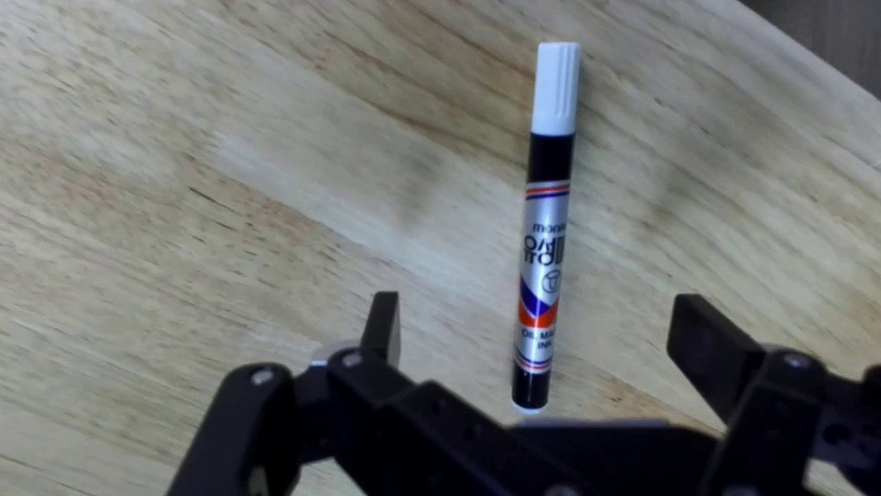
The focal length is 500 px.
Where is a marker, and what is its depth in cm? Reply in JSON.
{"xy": [545, 226], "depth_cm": 17.9}
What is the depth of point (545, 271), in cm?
18.6
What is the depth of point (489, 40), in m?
0.169
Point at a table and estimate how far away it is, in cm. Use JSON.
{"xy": [206, 136], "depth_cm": 18.7}
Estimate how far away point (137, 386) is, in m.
0.235
